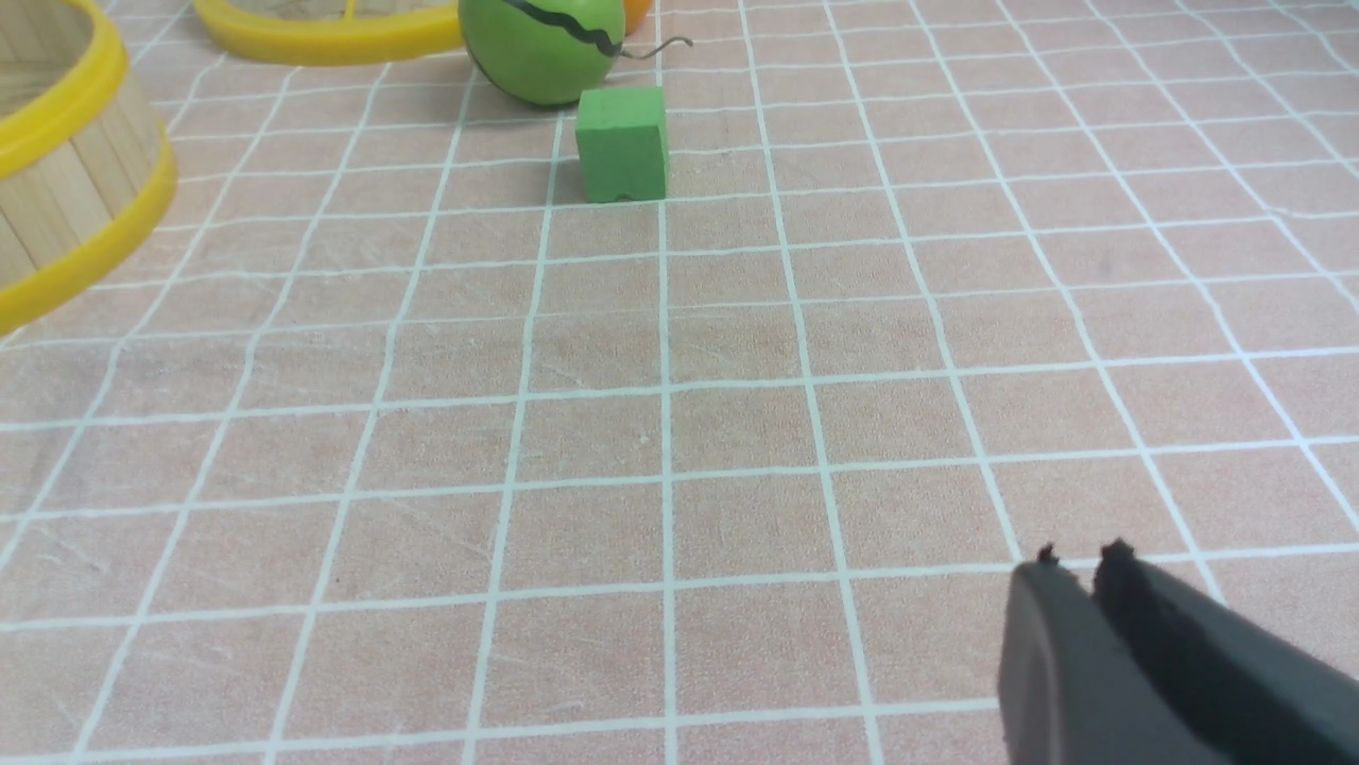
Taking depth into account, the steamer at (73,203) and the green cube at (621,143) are 20.8cm apart.
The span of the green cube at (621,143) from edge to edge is 3.6cm.
